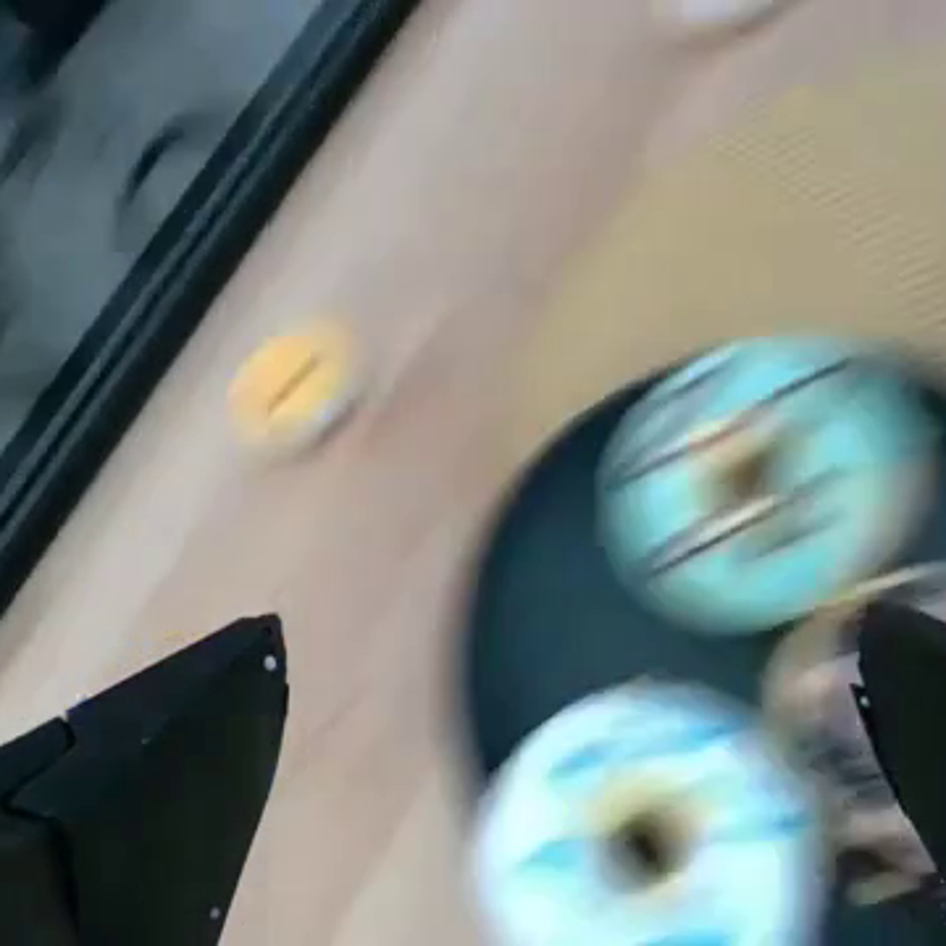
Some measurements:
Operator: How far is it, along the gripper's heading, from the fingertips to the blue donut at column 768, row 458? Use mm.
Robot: 128
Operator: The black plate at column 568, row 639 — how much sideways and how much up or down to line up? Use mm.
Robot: right 16 and down 86
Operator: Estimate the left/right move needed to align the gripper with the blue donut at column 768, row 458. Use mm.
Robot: right 68
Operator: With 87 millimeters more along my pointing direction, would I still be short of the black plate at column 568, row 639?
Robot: Yep.
